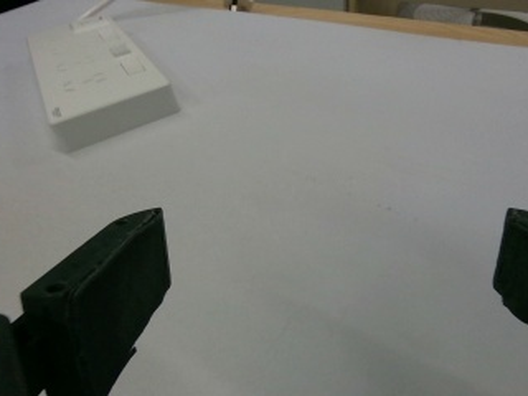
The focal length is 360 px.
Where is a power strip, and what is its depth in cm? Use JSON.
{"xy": [104, 88], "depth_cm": 26.5}
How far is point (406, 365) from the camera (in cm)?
13.5
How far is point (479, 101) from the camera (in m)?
0.26
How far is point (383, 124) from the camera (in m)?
0.25
